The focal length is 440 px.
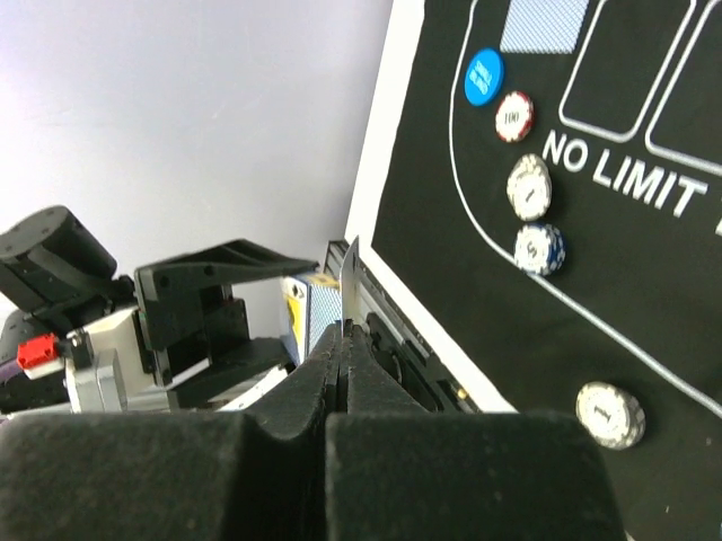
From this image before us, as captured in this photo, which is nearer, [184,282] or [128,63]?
[184,282]

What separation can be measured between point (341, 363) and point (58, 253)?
30.2 cm

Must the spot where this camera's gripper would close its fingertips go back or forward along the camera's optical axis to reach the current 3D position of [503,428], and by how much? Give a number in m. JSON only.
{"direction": "back", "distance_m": 0.116}

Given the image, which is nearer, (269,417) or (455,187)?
(269,417)

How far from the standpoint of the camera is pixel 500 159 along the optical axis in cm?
41.7

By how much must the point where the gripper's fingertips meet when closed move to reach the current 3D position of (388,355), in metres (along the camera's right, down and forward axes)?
(0.039, 0.091, 0.443)

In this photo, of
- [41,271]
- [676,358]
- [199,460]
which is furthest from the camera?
[41,271]

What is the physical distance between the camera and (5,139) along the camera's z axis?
1.734ft

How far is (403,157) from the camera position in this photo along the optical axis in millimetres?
572

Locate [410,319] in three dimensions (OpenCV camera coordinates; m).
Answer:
(0.060, 0.061, 0.576)

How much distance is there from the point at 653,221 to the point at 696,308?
6.2 centimetres

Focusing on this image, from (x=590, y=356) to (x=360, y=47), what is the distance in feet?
1.726

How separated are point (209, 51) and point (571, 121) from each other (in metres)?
0.458

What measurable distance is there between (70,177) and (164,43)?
215 mm

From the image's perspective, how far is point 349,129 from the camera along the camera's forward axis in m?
0.701

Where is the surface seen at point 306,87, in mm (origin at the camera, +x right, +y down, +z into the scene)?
(-84, -269, 641)

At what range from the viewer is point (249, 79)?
60.5 cm

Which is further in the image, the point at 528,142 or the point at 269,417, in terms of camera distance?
the point at 528,142

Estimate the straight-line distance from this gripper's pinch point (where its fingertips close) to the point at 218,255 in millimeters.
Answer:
213

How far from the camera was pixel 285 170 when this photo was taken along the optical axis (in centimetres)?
69.7

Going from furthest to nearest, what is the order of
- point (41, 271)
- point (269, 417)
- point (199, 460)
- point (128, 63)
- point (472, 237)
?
point (128, 63)
point (472, 237)
point (41, 271)
point (269, 417)
point (199, 460)

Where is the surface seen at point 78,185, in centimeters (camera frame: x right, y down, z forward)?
(-38.3, -11.7, 58.8)

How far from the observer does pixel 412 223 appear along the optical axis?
56.0cm

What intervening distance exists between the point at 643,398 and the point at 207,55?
0.604 m

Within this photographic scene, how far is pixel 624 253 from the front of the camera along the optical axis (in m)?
0.312

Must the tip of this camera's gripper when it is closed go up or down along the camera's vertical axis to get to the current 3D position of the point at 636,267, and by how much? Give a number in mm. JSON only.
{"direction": "up", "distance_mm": 23}

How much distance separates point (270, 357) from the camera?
1.144 feet
